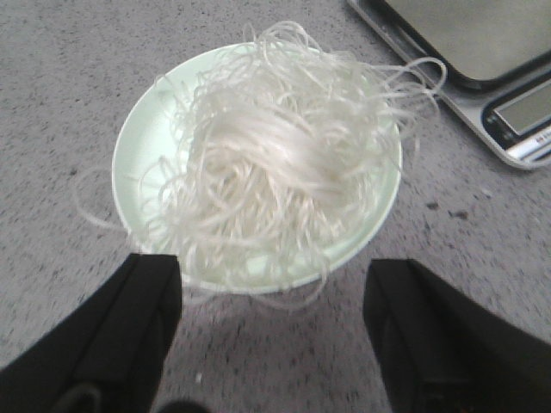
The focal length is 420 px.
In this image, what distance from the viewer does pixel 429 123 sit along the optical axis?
0.293 m

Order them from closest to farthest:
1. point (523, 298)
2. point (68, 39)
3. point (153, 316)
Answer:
point (153, 316) → point (523, 298) → point (68, 39)

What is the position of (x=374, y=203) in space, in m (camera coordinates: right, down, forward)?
(0.057, 0.009, 0.245)

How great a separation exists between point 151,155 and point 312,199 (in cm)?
12.8

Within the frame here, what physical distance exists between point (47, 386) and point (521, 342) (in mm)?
79

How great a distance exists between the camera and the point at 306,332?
233 millimetres

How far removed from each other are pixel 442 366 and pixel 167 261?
6.5 centimetres

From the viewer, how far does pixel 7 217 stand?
0.919 feet

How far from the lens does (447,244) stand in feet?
0.824

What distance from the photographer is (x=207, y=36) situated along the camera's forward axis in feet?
1.145

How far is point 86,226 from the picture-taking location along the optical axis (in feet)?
0.896

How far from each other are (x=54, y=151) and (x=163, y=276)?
0.247 meters

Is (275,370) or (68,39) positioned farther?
(68,39)

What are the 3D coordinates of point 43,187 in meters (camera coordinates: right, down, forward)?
(-0.158, 0.000, 0.289)

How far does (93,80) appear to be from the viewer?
1.094 feet

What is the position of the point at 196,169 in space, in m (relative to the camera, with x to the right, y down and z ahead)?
(-0.042, -0.010, 0.225)

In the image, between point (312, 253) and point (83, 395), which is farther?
point (312, 253)

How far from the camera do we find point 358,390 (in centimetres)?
21.8

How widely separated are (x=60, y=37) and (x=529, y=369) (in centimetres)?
40.0

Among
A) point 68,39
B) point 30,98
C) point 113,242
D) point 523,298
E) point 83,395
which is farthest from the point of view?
point 68,39

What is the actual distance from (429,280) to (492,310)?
167 mm

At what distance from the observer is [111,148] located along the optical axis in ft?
0.987

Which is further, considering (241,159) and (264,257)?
(264,257)
